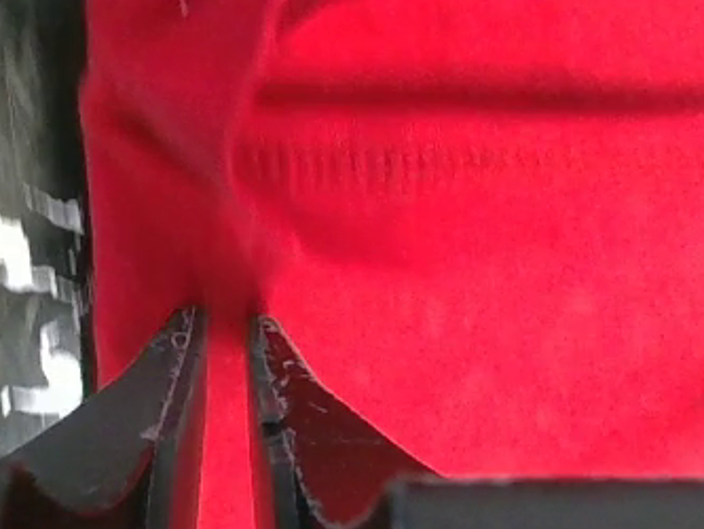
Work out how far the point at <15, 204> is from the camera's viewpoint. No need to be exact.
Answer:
Approximately 14 centimetres.
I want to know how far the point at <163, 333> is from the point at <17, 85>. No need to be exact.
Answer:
Approximately 5 centimetres.
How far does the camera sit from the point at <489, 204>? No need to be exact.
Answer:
Approximately 16 centimetres.
